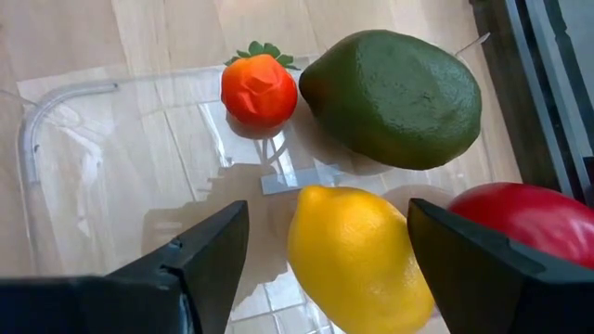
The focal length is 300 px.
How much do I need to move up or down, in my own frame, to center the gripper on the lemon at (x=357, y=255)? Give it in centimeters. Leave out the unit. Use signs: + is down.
+0.7
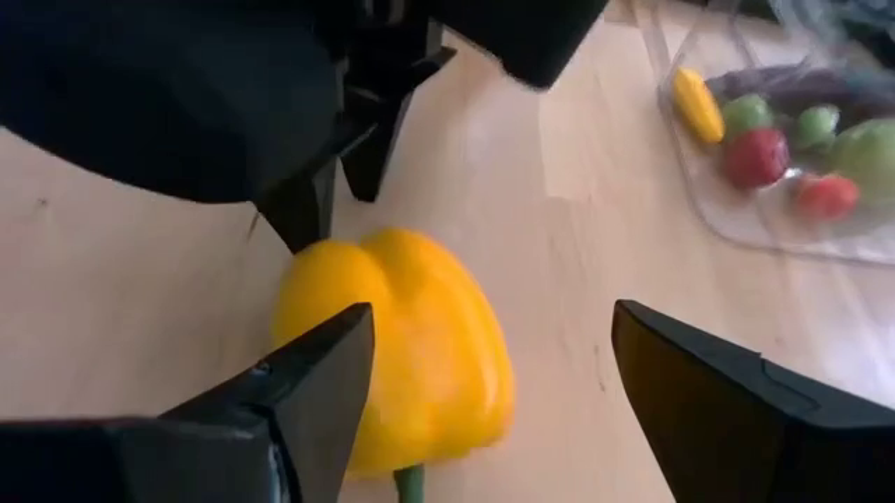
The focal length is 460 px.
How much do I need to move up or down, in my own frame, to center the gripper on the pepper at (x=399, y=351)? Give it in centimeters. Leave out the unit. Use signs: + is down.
+1.4
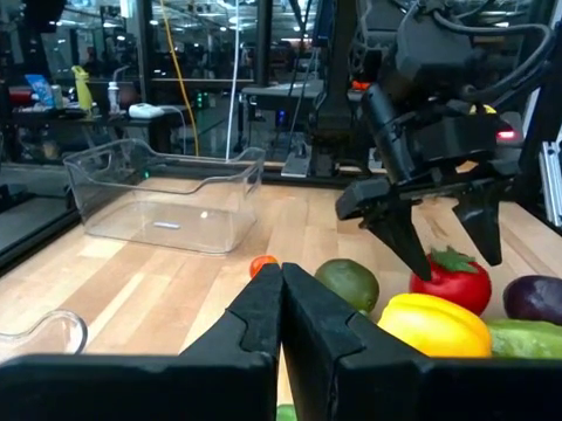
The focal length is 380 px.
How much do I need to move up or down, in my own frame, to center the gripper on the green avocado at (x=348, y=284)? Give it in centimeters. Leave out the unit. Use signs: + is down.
+13.0
